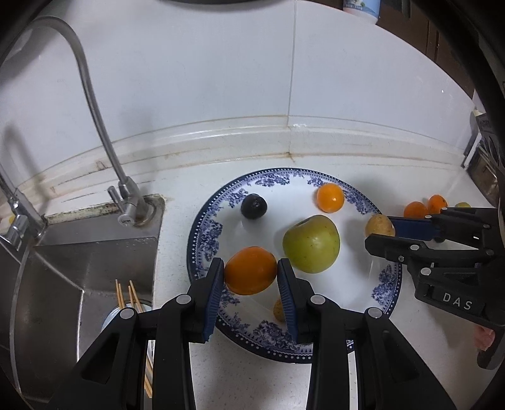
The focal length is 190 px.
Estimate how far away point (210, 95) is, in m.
0.22
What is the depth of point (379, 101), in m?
0.24
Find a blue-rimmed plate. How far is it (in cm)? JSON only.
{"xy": [360, 281], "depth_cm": 15.5}
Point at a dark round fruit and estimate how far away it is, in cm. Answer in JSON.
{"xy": [253, 208], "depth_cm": 19.5}
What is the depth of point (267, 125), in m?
0.26
